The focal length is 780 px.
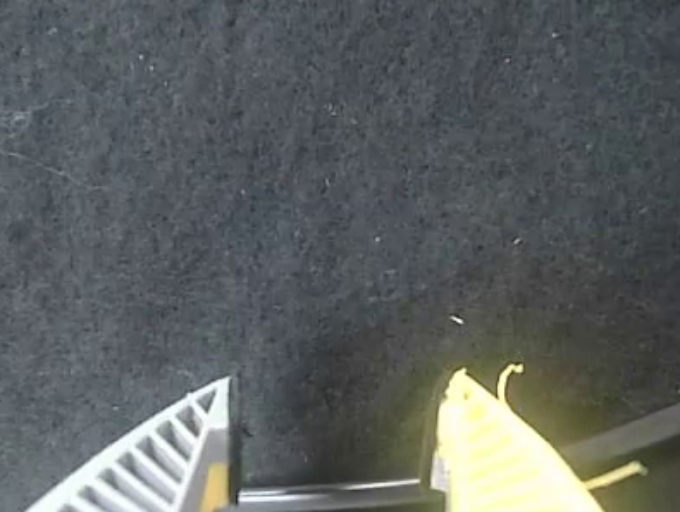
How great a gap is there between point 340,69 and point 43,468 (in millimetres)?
91

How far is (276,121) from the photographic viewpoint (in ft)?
0.478

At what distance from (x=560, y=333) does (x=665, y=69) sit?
0.159 ft

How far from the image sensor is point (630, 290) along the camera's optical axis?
13.3cm

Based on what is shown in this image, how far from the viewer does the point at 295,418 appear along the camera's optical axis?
0.450 ft

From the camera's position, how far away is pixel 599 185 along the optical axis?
0.447 feet

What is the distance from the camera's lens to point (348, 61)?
0.146 metres

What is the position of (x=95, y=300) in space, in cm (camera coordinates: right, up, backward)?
(-4.6, -0.8, -14.5)

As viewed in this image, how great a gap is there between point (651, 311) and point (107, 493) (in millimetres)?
91

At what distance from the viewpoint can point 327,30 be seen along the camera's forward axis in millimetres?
147

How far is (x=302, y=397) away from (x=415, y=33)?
0.226 ft

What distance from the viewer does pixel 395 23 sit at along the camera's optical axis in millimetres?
146

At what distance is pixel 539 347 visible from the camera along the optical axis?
5.25 inches

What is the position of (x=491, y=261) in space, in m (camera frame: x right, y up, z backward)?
(0.026, -0.001, -0.137)

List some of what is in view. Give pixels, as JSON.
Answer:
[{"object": "cable", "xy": [324, 492]}]
